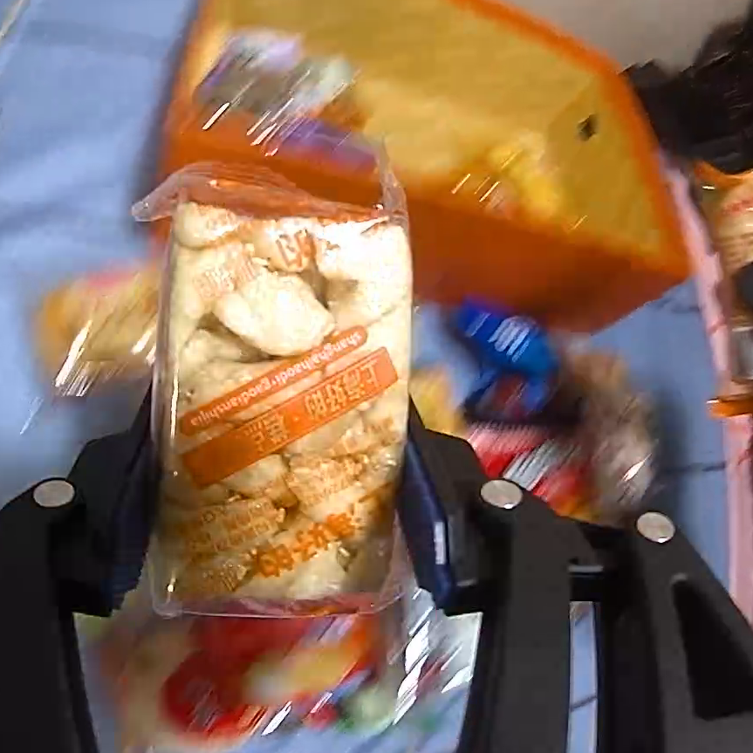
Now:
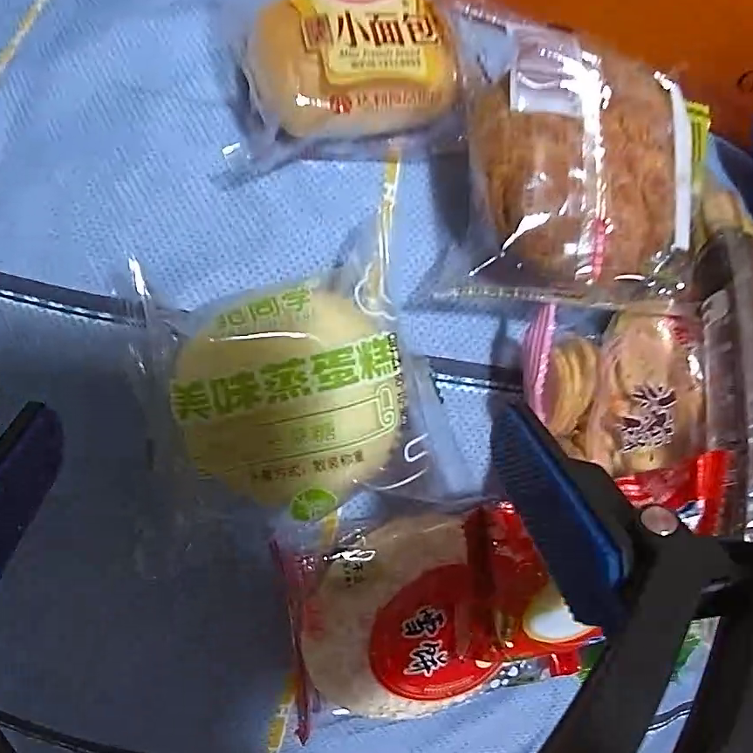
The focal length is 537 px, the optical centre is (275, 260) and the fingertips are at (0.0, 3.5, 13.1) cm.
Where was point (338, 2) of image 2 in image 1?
[94, 293]
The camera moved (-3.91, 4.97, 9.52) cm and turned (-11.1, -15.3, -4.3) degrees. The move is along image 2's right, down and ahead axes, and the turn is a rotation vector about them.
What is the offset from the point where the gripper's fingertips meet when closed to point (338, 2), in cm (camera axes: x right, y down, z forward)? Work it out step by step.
Match in image 1: (94, 293)
Lens distortion: too large to triangulate
Estimated depth ≈ 15.8 cm
Right of the camera ≈ 2.0 cm
Down from the camera ≈ -8.3 cm
From the fingertips = (right, down, depth) - fingertips = (2.0, -8.3, 15.8) - (0.0, 3.5, 13.1) = (2.0, -11.8, 2.7) cm
Between the fingers? no
